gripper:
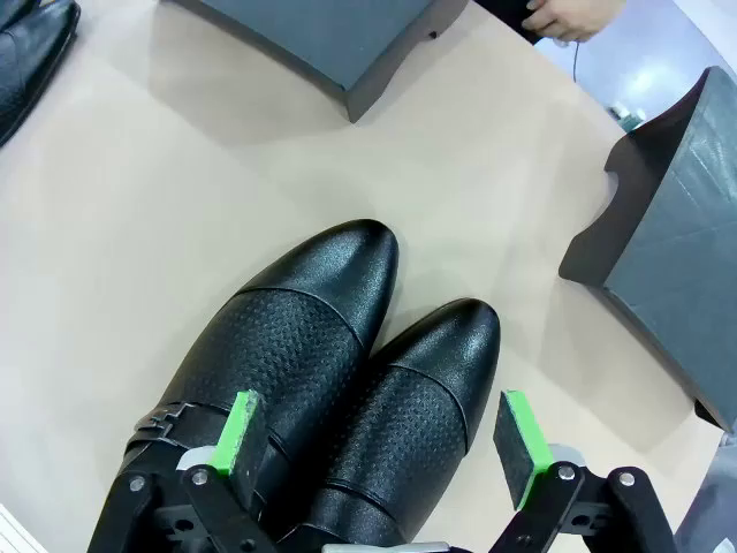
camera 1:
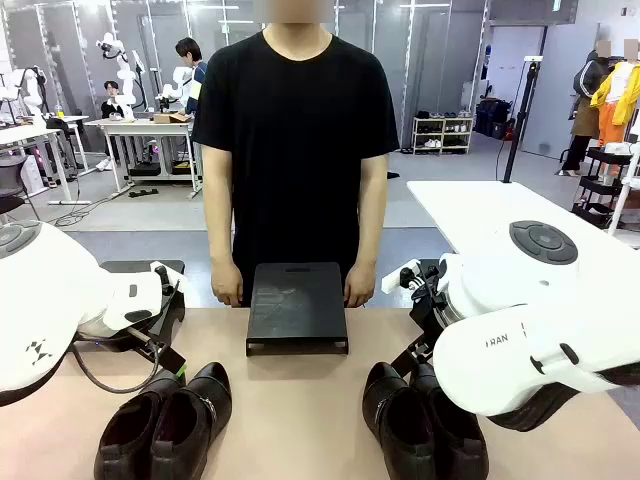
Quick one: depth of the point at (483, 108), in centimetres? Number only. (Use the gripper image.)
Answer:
30.5
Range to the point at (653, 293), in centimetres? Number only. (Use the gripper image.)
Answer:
23.5
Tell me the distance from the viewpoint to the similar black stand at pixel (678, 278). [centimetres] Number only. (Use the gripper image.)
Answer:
23.7
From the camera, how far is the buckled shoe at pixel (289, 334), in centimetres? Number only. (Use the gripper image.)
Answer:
20.4
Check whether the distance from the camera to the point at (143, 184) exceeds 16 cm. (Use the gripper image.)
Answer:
yes
